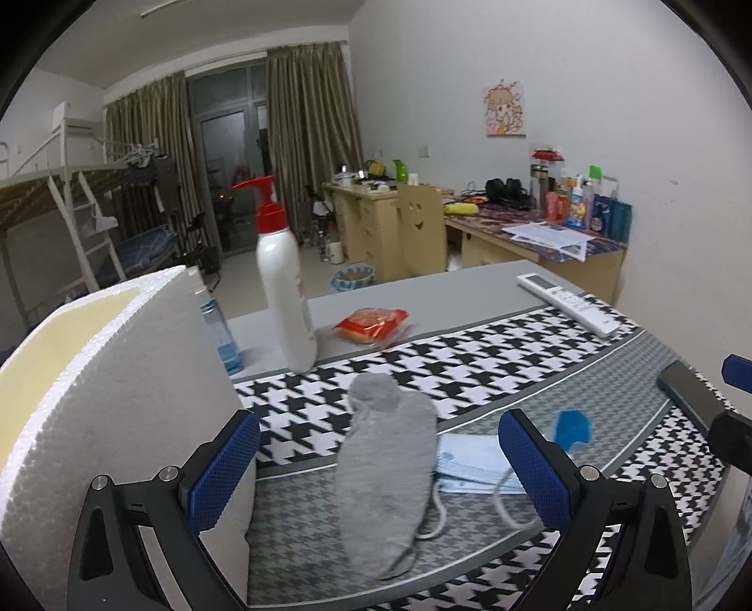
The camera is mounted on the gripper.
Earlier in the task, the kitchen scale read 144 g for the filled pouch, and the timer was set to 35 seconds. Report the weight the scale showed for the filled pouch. The scale showed 144 g for the filled pouch.
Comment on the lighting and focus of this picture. The room is evenly but somewhat dimly lit, and the picture is a little soft, with dark curved corners from the wide lens.
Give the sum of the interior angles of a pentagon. The interior angles of a pentagon add up to 540 degrees.
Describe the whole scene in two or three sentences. A table with a black, white and grey patterned cover holds a white bottle with a red pump, a red snack packet, a grey fabric item, a light blue face mask, a white remote control and a white foam box. Behind it is a room with a bunk bed on the left, cluttered wooden desks on the right and brown curtains beside a glass door. A cartoon picture hangs on the white wall.
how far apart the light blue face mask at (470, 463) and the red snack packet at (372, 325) 0.190m or so.
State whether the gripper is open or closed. Wide open
